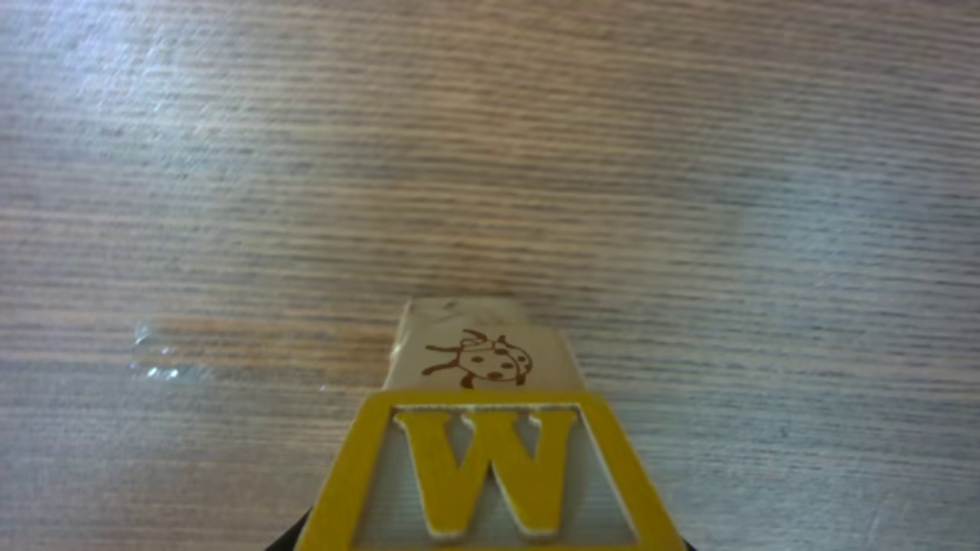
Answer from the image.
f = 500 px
you're the gripper. is the ladybug drawing less than 2 inches from your fingertips? yep
